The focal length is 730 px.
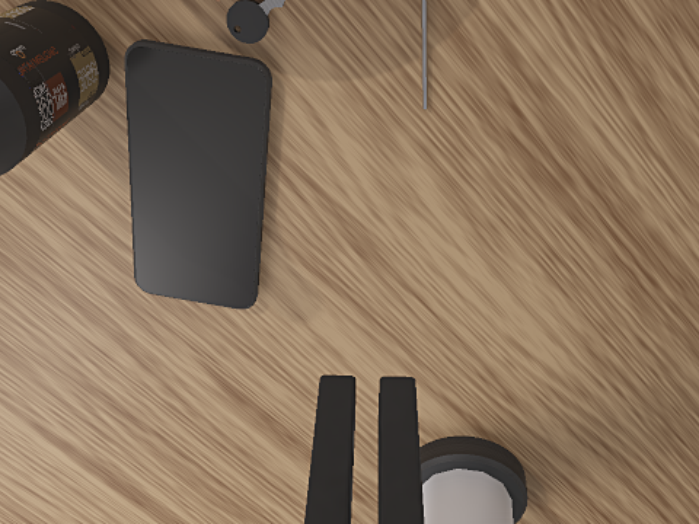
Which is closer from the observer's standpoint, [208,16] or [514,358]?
[208,16]

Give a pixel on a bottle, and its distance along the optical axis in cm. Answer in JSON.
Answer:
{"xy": [2, 90], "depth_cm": 31.4}

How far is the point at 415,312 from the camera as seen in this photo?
1.512 ft

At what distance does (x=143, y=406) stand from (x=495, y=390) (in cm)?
25.2

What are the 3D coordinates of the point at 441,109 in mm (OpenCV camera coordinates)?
(49, -81, 389)

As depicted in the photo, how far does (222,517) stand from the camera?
59.1 centimetres

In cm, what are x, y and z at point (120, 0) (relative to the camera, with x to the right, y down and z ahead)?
(-11.7, -13.4, 38.1)

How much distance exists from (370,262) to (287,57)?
0.131m

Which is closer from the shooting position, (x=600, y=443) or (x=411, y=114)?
(x=411, y=114)

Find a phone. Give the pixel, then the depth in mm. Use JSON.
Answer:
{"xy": [197, 171], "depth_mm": 418}

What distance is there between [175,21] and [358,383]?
256 mm

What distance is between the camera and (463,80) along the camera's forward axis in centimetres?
37.9

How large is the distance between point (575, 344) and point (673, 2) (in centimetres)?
20.9

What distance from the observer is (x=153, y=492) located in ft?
1.921

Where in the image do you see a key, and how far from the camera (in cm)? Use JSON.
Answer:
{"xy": [251, 19], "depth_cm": 37.4}

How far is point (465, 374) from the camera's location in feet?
1.583

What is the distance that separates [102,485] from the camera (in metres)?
0.588

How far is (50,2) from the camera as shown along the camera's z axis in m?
0.384

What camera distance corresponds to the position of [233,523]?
1.947ft

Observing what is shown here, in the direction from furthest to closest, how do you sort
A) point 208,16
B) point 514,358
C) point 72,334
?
1. point 72,334
2. point 514,358
3. point 208,16
